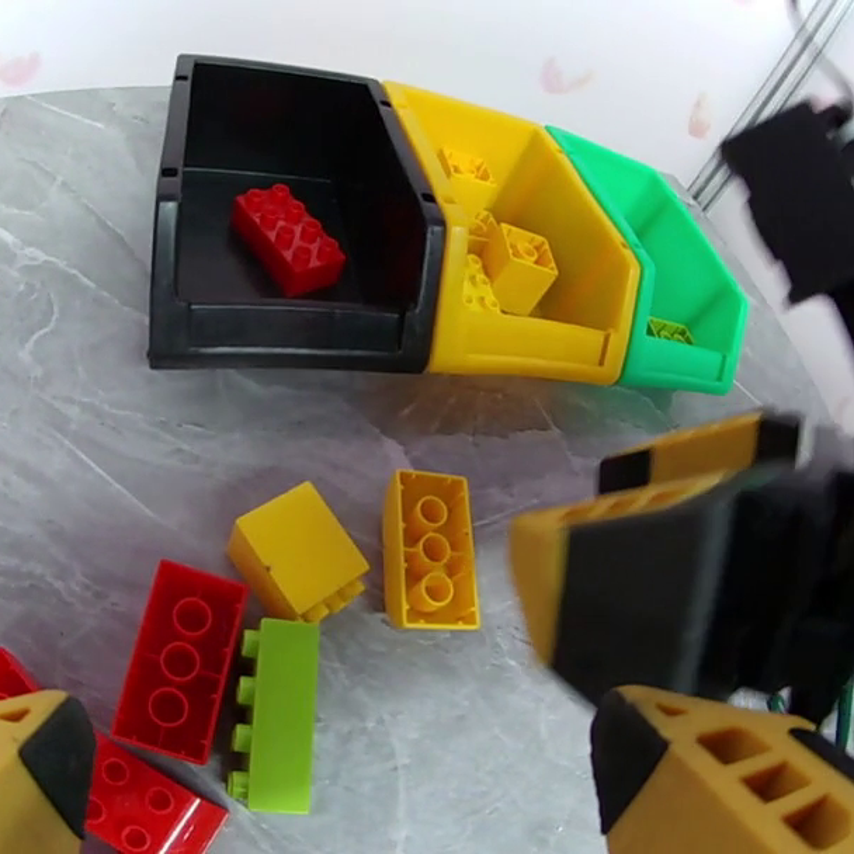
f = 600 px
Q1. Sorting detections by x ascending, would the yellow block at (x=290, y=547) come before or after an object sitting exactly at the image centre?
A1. before

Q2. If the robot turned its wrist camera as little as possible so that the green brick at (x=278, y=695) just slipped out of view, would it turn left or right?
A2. right

